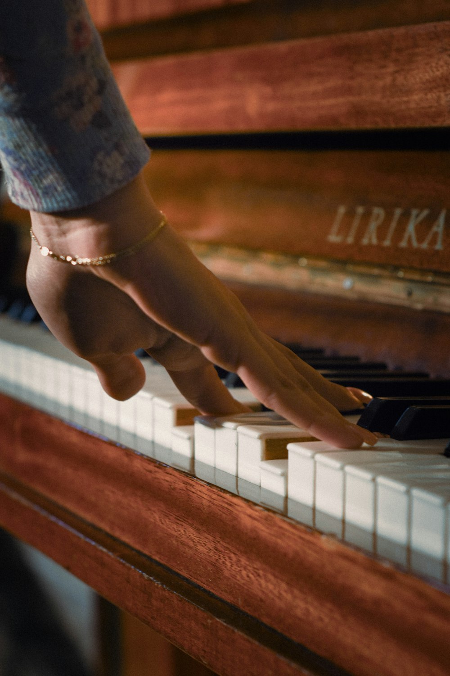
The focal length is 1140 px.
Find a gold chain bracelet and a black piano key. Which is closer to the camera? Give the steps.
Gold chain bracelet: at (100, 258), depth ≈ 47.1 cm
Black piano key: at (372, 374), depth ≈ 60.4 cm
Comparison: 47.1 < 60.4
Answer: gold chain bracelet
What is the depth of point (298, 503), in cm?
45.8
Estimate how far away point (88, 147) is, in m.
0.465
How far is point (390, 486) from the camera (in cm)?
41.9
